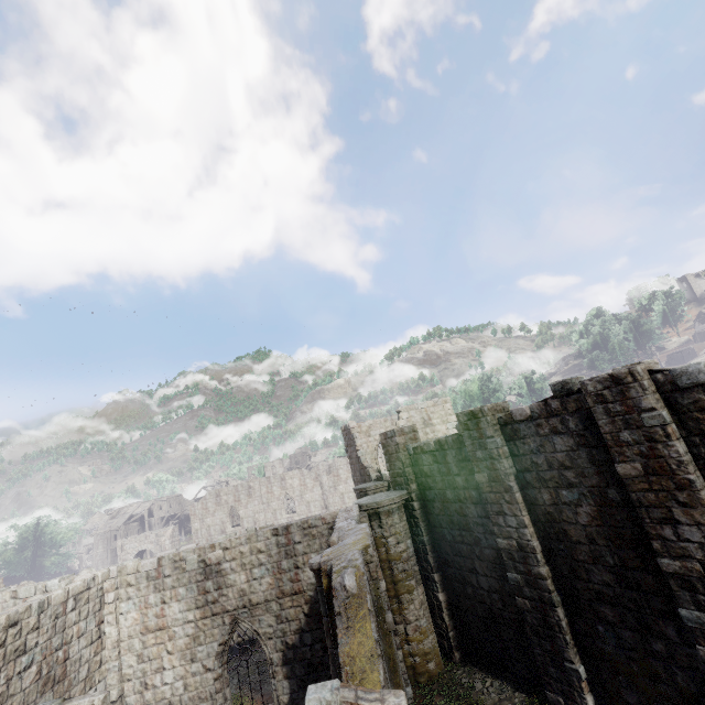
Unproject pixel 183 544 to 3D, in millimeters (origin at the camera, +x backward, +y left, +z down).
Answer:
(-63094, 30265, 34406)

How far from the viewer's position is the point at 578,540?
9.40 m

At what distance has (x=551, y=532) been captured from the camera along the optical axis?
32.9 ft

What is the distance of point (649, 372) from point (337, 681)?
28.2ft

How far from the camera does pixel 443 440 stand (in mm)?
13391

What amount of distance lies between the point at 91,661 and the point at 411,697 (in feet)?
35.1

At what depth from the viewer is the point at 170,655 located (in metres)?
12.5

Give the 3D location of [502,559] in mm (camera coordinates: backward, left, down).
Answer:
(-11422, -4872, 6693)

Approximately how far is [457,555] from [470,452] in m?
4.40

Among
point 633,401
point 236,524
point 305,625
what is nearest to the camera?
point 633,401

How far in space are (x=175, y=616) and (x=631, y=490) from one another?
49.3 feet

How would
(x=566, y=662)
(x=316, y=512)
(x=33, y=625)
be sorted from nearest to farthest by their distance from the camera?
(x=566, y=662)
(x=33, y=625)
(x=316, y=512)

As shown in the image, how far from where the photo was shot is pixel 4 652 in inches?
363

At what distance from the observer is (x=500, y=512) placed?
10.9 m

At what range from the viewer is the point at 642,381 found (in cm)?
773

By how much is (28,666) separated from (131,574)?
364cm

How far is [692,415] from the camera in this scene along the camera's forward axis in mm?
7375

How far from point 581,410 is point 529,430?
163 cm

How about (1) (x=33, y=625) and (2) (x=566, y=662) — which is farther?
(1) (x=33, y=625)

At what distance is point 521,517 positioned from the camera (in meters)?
10.3

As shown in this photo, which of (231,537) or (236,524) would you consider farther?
(236,524)

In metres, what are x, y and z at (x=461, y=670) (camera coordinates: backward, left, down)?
(-12.51, -3.85, 11.28)

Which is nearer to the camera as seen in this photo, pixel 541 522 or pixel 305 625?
pixel 541 522
